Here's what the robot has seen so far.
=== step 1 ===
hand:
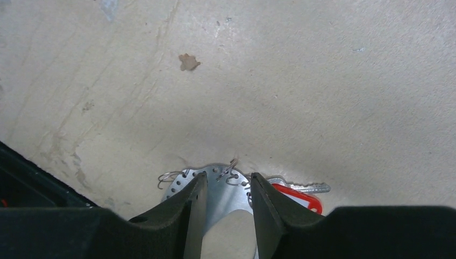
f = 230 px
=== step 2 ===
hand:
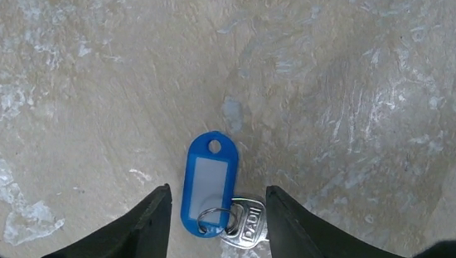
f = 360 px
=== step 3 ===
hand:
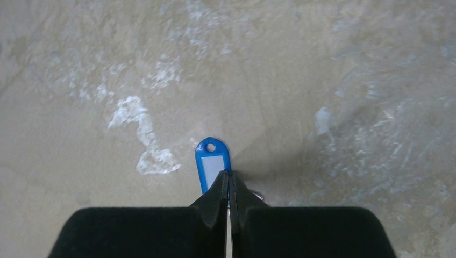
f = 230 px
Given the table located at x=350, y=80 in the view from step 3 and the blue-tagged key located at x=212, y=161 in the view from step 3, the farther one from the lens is the blue-tagged key.
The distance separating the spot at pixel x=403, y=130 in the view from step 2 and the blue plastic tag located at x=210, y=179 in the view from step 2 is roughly 0.086m.
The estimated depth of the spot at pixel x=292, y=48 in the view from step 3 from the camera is 0.131m.
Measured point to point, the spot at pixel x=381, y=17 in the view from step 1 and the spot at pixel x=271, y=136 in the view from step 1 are 0.105m apart.
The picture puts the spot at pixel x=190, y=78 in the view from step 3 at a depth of 0.145m.
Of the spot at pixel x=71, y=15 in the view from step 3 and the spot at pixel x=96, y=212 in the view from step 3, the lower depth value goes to the spot at pixel x=96, y=212 in the view from step 3.
